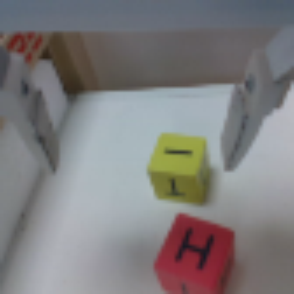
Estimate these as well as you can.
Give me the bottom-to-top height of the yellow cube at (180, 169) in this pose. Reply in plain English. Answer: It stands 38 millimetres high.
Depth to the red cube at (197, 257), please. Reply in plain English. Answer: Approximately 201 millimetres.
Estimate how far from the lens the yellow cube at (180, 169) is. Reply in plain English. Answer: It's about 239 millimetres away.
